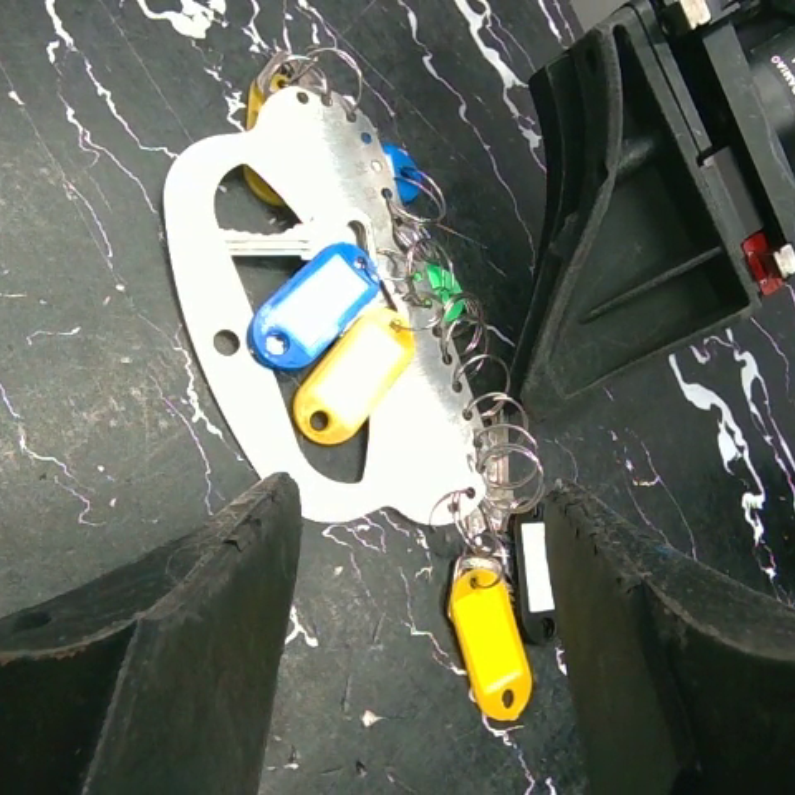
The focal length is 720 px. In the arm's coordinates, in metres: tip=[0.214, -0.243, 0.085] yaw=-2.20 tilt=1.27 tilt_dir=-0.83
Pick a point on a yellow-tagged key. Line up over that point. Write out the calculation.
Yellow-tagged key: at (358, 371)
Going straight down, the gripper lands at: (285, 533)
Error right in the image: about 0.015 m
Error up in the image: about 0.049 m
Image right, in the arm's axes = (cos(yaw), sin(yaw)) = (cos(-2.20), sin(-2.20)) = (-0.589, -0.808)
Image up, in the arm's axes = (-sin(yaw), cos(yaw)) = (0.808, -0.589)
Move = error right * image right + error up * image up = 0.015 * (-0.589, -0.808) + 0.049 * (0.808, -0.589) = (0.031, -0.041) m
Target = tip + move = (0.214, -0.243) + (0.031, -0.041) = (0.245, -0.284) m
Distance to move = sqrt(0.031^2 + (-0.041)^2) = 0.051 m
Lined up before the move (within 0.02 m)? 0.051 >= 0.02, so no
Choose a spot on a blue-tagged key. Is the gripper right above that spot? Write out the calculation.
Blue-tagged key: at (310, 313)
Going straight down, the gripper lands at: (285, 533)
Error right in the image: about -0.002 m
Error up in the image: about 0.063 m
Image right, in the arm's axes = (cos(yaw), sin(yaw)) = (cos(-2.20), sin(-2.20)) = (-0.589, -0.808)
Image up, in the arm's axes = (-sin(yaw), cos(yaw)) = (0.808, -0.589)
Move = error right * image right + error up * image up = -0.002 * (-0.589, -0.808) + 0.063 * (0.808, -0.589) = (0.052, -0.035) m
Target = tip + move = (0.214, -0.243) + (0.052, -0.035) = (0.266, -0.278) m
Distance to move = sqrt(0.052^2 + (-0.035)^2) = 0.063 m
Lined up (within 0.02 m)? 0.063 >= 0.02, so no
